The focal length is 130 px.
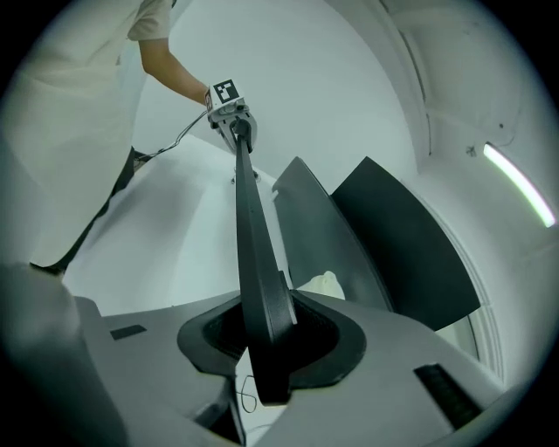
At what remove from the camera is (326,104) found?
27.70 inches

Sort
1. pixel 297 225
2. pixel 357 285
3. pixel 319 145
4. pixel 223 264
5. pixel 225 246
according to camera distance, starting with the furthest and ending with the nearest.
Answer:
pixel 319 145 → pixel 297 225 → pixel 225 246 → pixel 223 264 → pixel 357 285

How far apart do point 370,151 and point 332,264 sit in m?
1.175

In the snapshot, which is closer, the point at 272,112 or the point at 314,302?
the point at 314,302

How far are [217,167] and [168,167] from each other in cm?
24.6

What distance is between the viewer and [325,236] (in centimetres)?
37.5

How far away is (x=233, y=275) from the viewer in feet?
1.090

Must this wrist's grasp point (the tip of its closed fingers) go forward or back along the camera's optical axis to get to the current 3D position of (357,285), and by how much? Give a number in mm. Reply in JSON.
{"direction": "forward", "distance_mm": 148}

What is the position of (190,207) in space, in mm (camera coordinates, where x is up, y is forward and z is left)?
(49, 372, 272)

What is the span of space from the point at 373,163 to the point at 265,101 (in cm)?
75.9

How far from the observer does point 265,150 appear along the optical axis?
2.908ft

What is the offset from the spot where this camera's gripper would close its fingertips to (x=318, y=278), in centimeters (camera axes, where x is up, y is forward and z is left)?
(-6.1, 14.4, -9.1)

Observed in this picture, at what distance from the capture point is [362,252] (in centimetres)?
28.2

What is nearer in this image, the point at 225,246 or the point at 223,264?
the point at 223,264

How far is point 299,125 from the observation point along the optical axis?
794 mm

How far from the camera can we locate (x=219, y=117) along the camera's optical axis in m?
0.267

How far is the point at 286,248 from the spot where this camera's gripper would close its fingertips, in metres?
0.411

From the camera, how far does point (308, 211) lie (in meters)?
0.464

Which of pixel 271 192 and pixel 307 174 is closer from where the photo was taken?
pixel 307 174

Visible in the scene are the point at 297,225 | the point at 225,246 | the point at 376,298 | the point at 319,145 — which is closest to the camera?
the point at 376,298

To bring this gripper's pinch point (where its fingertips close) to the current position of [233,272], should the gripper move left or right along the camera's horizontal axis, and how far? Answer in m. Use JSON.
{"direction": "left", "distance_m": 0.111}

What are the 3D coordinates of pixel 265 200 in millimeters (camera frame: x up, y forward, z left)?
(118, 682, 59)

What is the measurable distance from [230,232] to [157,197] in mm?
251

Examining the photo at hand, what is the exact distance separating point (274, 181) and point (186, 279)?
0.829 meters

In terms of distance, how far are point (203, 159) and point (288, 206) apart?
480 mm

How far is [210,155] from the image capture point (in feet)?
2.058

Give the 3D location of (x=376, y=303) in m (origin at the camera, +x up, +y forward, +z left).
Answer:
(-0.165, 0.209, -0.203)
